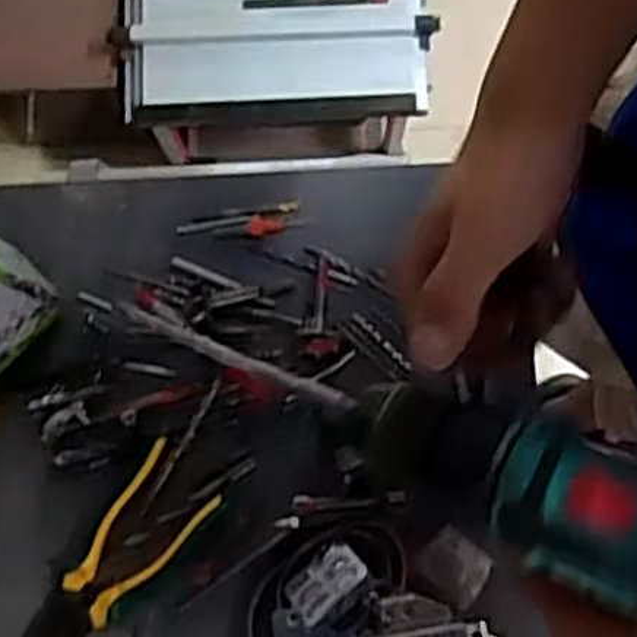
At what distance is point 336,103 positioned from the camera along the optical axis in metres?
1.225

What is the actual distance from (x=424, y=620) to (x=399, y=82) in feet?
2.514

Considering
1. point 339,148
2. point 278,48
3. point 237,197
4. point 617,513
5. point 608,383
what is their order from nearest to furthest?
point 617,513 → point 608,383 → point 237,197 → point 278,48 → point 339,148

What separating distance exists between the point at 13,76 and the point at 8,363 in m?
0.656

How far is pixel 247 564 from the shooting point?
2.272 feet

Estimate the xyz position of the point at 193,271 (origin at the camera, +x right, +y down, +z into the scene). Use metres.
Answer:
(-0.096, -0.037, 0.721)

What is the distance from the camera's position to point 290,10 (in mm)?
1224

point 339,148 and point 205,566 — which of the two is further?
point 339,148

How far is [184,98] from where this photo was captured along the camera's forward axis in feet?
3.968

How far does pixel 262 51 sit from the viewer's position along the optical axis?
4.003ft

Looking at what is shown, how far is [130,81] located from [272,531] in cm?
74.1

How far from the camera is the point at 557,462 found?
333 millimetres

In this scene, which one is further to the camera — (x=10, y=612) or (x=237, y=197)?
(x=237, y=197)

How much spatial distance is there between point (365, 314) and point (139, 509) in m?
0.219

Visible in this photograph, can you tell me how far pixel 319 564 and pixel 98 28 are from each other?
82.7 centimetres

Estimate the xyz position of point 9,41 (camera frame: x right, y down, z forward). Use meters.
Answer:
(-0.407, -0.365, 1.215)

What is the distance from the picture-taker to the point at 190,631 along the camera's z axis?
69.0 centimetres

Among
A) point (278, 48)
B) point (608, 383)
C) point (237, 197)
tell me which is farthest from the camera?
point (278, 48)

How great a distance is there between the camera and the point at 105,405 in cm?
70.2

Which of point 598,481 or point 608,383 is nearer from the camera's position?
point 598,481

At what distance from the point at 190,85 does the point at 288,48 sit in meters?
0.138

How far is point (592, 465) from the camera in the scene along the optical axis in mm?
332

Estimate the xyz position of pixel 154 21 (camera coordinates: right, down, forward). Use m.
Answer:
(-0.217, -0.394, 1.218)
